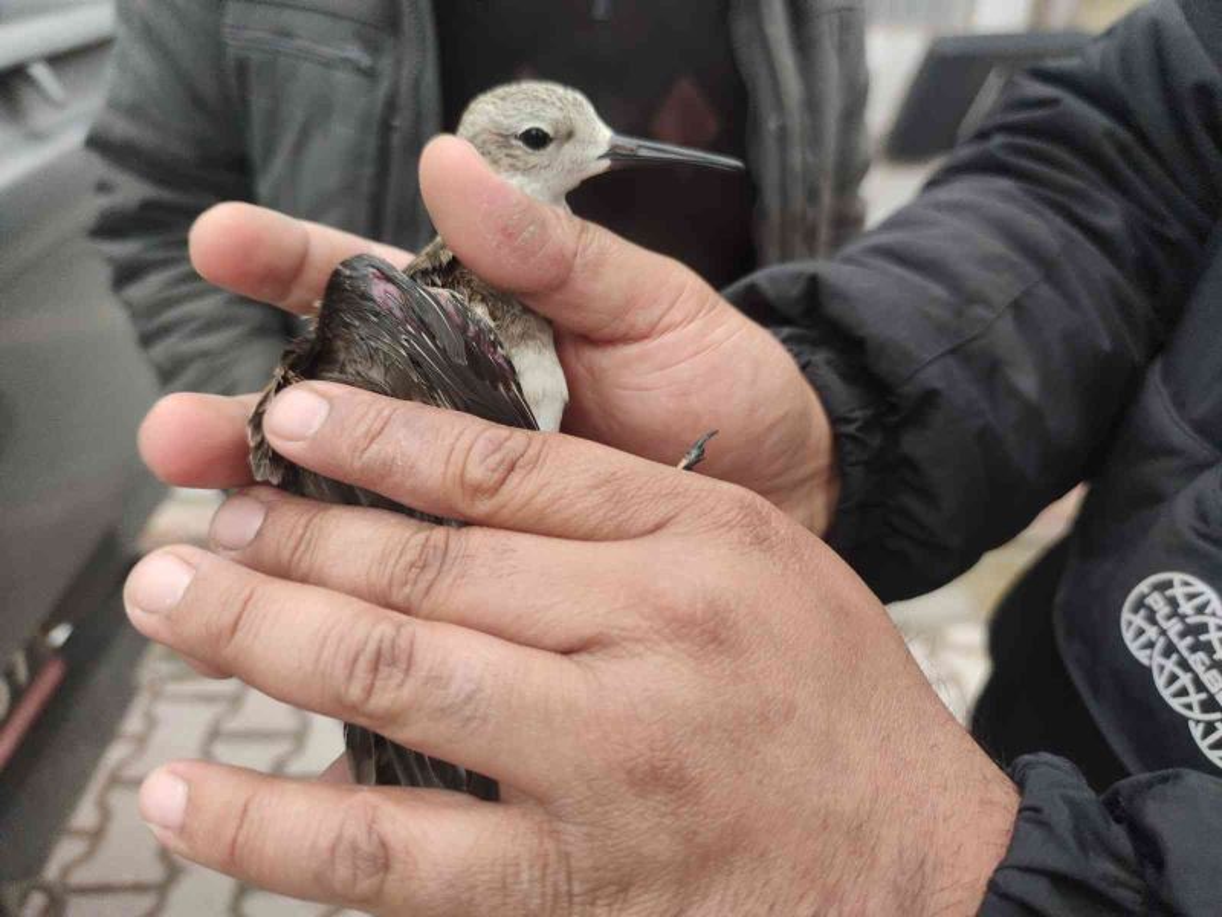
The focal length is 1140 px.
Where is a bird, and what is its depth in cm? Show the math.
Pixel: (455, 338)
Edge pixels: (352, 772), (541, 81)
Size in the image = √((541 − 352)² + (772 − 81)²) = 716 px
Real size ≈ 14.5 cm
Distance from the camera = focal length × real size / size in the image = 1140 × 14.5 / 716 = 23.1 cm
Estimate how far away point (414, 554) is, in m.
0.19
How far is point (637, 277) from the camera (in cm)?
26.0
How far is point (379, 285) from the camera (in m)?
0.22
